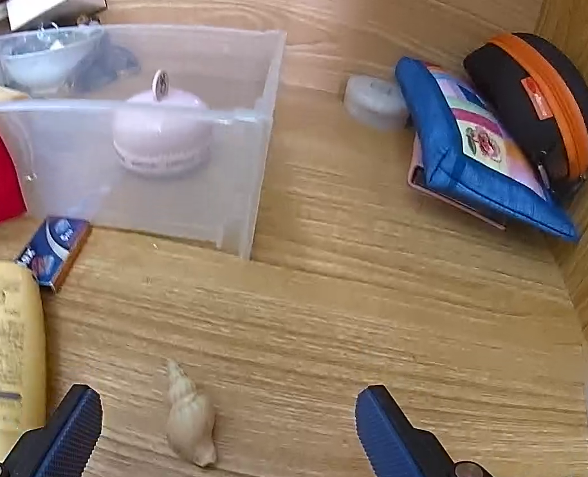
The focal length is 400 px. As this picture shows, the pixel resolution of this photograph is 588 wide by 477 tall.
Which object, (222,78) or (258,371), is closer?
(258,371)

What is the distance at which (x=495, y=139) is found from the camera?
0.239 metres

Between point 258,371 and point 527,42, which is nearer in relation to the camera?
point 258,371

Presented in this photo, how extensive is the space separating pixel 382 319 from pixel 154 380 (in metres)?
0.109

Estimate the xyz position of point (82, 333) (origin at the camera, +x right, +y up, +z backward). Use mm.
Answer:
(-89, -39, -147)

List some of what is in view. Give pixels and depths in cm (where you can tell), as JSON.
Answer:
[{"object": "pale spiral seashell", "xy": [190, 419], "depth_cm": 12.4}, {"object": "clear plastic bin", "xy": [253, 171]}, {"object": "blue pouch", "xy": [472, 146], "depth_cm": 22.8}, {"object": "black-and-orange case", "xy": [537, 100], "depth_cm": 22.1}, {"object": "pink round case", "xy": [164, 134], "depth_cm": 15.4}]

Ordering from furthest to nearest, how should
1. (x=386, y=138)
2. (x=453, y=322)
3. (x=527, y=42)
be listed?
(x=386, y=138) → (x=527, y=42) → (x=453, y=322)

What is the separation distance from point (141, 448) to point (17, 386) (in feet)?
0.162

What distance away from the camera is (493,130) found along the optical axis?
0.245m

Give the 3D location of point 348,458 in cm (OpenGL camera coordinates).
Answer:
(2.3, -8.1, -13.3)

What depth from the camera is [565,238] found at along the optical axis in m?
0.229

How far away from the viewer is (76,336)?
0.478 feet

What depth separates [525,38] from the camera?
251mm

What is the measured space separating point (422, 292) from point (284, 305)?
0.079 meters

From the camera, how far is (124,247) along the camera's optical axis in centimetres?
18.9

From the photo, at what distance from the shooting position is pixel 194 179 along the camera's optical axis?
0.170 metres

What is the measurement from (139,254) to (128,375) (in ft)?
0.222

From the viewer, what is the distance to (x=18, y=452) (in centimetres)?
6.0
